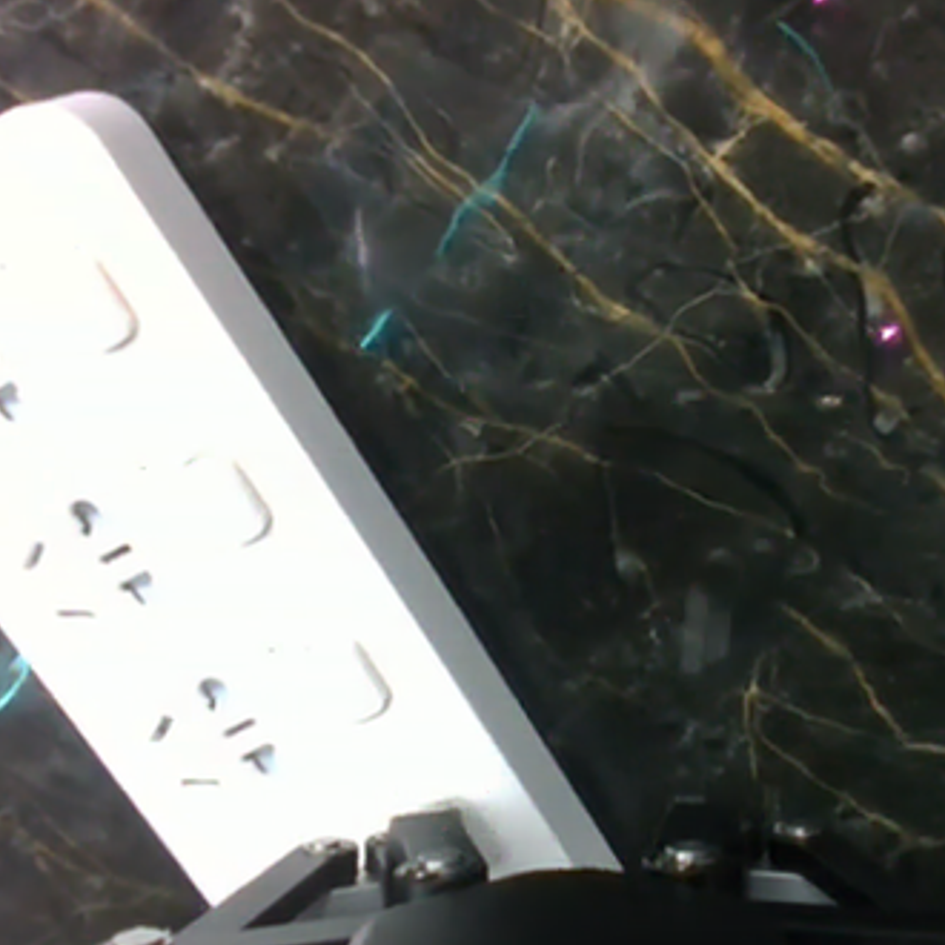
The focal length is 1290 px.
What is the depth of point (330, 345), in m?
0.258
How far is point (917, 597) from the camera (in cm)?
26.6
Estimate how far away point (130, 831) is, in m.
0.302
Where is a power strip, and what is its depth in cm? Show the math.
Position in the image: (30, 333)
Endpoints: (26, 658), (351, 447)
Apparent size = √((351 - 26)² + (658 - 447)²) = 387 px
Physical size ≈ 7.5 cm
Distance = focal length × physical size / apparent size = 1290 × 7.5 / 387 = 25.0 cm
